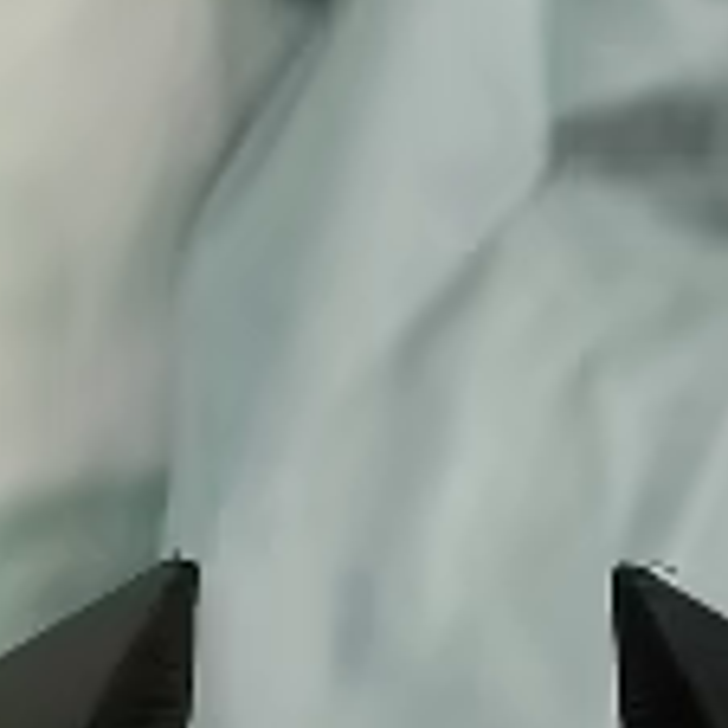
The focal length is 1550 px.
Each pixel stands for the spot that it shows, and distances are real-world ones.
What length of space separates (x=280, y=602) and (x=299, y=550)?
14mm

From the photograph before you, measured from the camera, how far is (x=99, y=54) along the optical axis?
0.34m

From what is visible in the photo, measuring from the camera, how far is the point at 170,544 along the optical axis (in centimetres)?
37.8

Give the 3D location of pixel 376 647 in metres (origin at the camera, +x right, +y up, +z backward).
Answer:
(0.004, -0.077, -0.418)

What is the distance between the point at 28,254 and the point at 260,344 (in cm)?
6.3

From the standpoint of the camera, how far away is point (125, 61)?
0.35 m

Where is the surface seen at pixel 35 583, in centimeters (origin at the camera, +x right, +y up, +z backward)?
(-7.6, -5.1, -35.9)

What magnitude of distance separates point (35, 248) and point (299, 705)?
0.14 meters

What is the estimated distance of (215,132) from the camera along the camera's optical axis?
0.36 meters

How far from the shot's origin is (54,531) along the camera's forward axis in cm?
36.0

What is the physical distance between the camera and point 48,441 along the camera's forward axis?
0.35m

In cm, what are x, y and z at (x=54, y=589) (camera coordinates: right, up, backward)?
(-7.2, -5.3, -36.3)

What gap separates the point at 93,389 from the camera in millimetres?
358

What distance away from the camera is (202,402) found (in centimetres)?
37.5

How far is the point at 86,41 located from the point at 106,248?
46 millimetres

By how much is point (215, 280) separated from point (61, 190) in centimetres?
4.5

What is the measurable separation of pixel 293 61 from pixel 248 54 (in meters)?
0.01

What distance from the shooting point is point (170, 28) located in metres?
0.35
